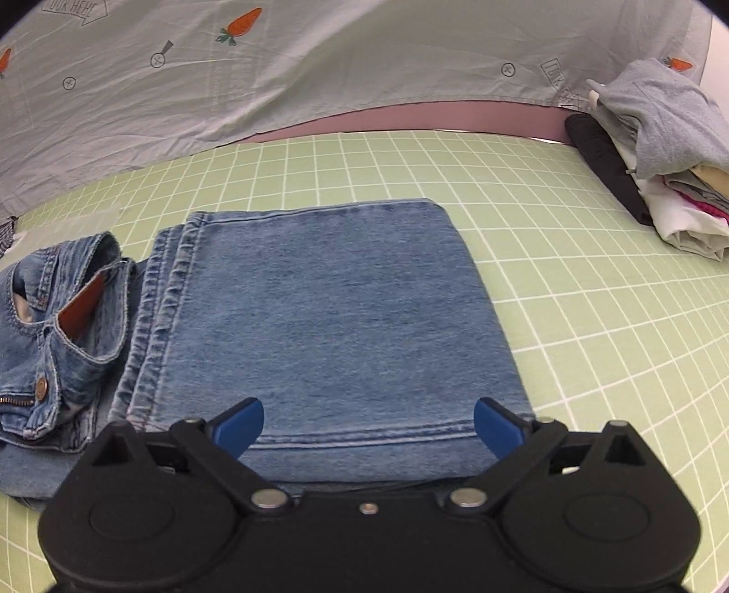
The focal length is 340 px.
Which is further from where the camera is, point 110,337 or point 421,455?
point 110,337

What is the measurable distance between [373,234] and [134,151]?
478mm

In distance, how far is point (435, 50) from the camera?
40.8 centimetres

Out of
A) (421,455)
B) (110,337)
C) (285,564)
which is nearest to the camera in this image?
(285,564)

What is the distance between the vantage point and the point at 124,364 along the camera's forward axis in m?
0.196

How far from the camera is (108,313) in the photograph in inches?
8.55

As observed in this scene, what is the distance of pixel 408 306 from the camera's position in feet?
0.772

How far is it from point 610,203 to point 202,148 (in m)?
0.636

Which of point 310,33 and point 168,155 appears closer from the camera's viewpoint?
point 310,33

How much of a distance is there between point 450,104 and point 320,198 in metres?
0.316

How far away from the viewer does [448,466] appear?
0.544 feet

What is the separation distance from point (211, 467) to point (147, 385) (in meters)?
0.167

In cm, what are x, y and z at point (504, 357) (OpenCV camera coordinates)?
(8.5, 2.5, 20.3)

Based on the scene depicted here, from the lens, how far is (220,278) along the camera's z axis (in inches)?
9.92

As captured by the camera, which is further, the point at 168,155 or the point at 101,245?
the point at 168,155

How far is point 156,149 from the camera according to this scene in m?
0.429

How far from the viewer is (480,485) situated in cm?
6.0

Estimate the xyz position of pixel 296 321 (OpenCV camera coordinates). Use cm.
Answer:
(-5.1, 0.2, 23.1)

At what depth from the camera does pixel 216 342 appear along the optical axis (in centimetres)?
21.9

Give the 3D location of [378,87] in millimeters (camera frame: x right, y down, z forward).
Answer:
(12, -361, 445)

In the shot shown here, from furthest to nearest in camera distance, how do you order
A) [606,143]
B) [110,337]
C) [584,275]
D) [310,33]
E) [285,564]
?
[606,143]
[310,33]
[584,275]
[110,337]
[285,564]

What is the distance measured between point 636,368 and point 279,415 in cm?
28.5

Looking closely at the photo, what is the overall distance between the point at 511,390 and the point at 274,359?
0.488 feet
